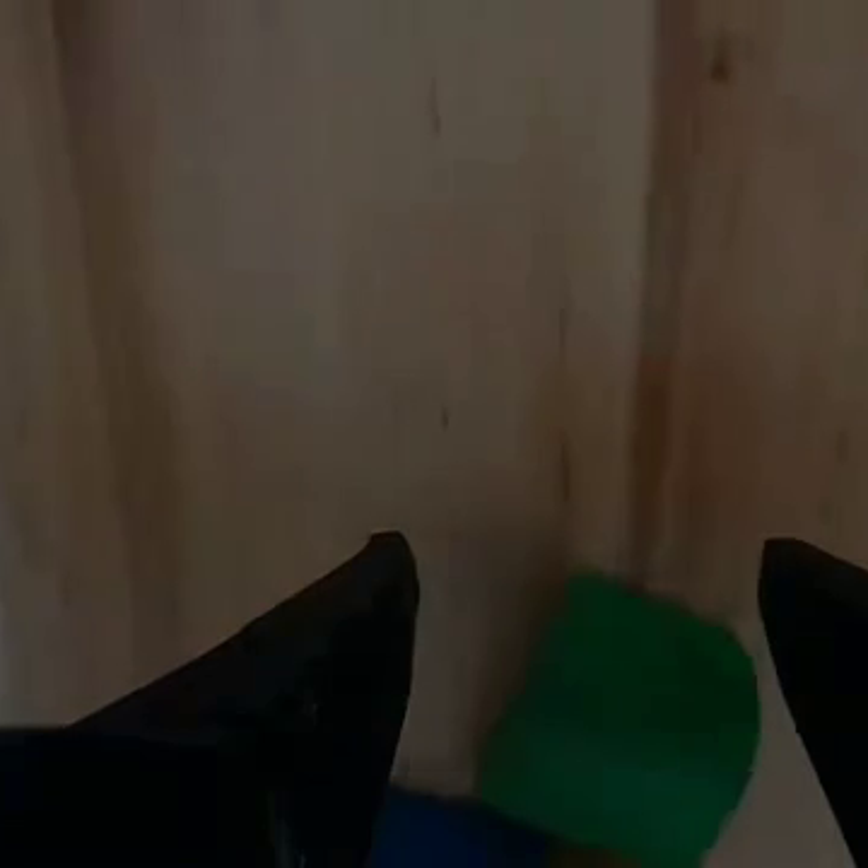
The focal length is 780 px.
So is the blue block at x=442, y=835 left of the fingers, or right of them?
left

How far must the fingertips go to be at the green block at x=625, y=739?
about 0.021 metres

